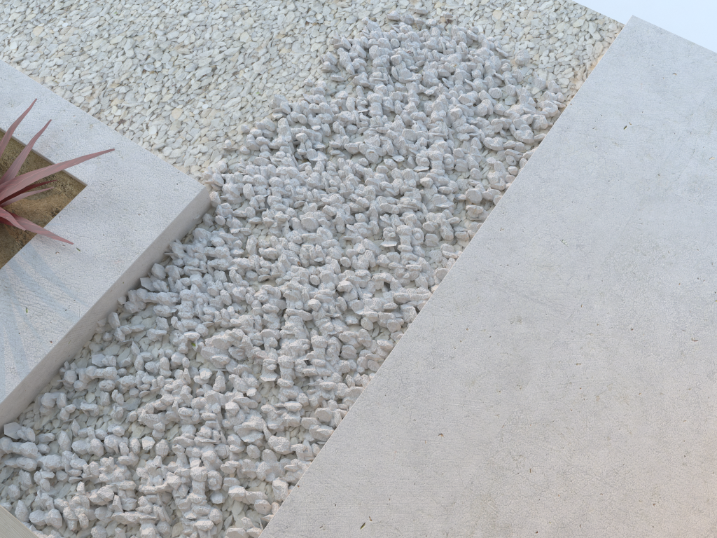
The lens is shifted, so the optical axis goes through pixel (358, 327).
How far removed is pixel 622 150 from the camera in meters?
2.21

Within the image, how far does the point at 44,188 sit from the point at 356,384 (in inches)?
50.3

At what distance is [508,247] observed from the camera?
206cm

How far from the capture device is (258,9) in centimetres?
255

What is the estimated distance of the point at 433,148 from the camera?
2.25 meters

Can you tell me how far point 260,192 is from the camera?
7.10 ft

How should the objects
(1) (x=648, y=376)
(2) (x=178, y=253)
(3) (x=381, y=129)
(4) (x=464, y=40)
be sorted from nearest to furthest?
(1) (x=648, y=376)
(2) (x=178, y=253)
(3) (x=381, y=129)
(4) (x=464, y=40)

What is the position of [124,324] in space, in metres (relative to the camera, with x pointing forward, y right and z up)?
(2.01, -0.76, 0.01)

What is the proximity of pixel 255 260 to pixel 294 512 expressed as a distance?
0.83 metres

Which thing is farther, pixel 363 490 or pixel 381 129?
pixel 381 129

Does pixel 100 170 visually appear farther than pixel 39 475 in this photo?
Yes

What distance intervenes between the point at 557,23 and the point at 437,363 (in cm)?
159

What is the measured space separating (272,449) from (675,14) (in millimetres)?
3304

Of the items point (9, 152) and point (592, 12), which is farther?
point (592, 12)

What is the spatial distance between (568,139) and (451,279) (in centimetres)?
72

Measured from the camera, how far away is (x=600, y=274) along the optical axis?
2.02m

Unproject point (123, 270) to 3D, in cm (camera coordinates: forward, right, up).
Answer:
(196, -74, 18)

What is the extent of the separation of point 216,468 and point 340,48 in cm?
167

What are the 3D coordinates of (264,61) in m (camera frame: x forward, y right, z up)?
(2.44, -0.37, 1.05)

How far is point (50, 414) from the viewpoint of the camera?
1892 mm

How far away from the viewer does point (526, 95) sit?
2337 mm

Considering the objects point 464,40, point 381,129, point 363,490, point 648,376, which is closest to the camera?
point 363,490

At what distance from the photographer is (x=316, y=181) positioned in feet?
7.15
